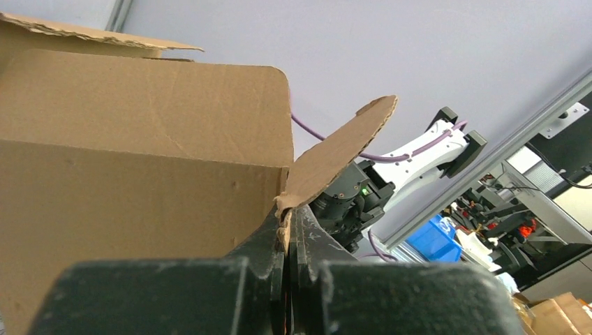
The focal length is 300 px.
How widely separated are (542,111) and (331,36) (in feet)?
1.78

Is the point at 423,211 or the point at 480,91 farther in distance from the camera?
the point at 423,211

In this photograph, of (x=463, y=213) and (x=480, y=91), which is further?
(x=463, y=213)

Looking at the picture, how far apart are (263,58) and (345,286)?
33.31 inches

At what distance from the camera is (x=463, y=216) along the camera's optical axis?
1420mm

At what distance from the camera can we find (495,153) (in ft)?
2.50

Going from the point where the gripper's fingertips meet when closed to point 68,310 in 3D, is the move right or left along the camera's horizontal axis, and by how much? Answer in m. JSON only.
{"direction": "left", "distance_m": 0.021}

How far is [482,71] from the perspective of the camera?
72.1 cm

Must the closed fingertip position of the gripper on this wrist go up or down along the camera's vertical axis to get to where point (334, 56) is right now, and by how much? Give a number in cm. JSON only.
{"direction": "up", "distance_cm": 31.3}

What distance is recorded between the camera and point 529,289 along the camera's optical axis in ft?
11.81

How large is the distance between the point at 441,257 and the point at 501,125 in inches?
19.57

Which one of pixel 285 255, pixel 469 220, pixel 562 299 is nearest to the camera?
pixel 285 255

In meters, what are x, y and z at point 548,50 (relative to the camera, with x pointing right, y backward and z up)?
(0.572, -0.676, 0.274)

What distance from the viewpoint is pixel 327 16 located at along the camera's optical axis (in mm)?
741

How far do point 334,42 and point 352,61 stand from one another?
0.217 ft

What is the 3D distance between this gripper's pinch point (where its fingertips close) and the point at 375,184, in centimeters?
30.7

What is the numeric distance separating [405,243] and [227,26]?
0.89m

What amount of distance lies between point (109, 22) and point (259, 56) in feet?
1.42

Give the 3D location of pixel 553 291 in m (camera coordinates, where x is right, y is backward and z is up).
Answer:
(3.056, -3.538, -1.437)

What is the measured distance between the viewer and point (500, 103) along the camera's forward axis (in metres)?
0.74

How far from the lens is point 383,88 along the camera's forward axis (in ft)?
2.56

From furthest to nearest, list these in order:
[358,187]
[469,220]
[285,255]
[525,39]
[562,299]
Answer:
[562,299] → [469,220] → [525,39] → [358,187] → [285,255]

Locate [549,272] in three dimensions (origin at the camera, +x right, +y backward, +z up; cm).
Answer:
(295.8, -347.8, -119.3)

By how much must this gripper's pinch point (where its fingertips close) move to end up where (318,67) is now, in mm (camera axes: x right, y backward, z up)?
(58, -642, 292)

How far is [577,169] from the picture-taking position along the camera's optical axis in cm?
84.0

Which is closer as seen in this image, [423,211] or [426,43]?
[426,43]

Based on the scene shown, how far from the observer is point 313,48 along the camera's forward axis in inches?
30.53
